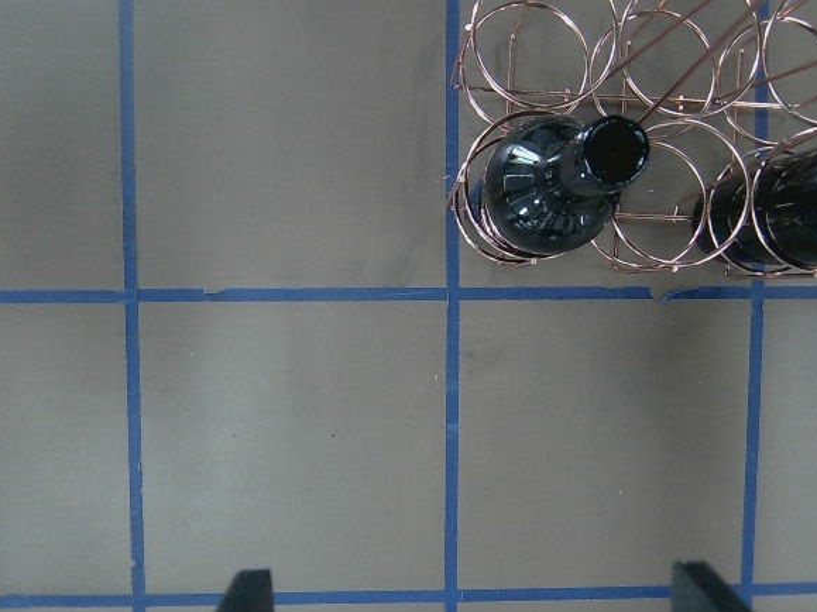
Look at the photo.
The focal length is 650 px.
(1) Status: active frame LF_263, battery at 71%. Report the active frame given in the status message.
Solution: The active frame is LF_263.
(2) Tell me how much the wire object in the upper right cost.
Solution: I can't tell its price from a photo.
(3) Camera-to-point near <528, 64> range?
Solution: 492 millimeters.
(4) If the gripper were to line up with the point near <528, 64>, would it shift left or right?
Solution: Right.
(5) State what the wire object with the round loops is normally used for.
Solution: Holding bottles
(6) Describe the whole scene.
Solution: A copper-coloured wire rack made of round loops sits in the upper right, holding dark, glossy bottles. The grey surface beneath it is marked into a grid with blue lines. Two dark, blurry shapes poke in at the bottom edge, likely the gripper's fingers.
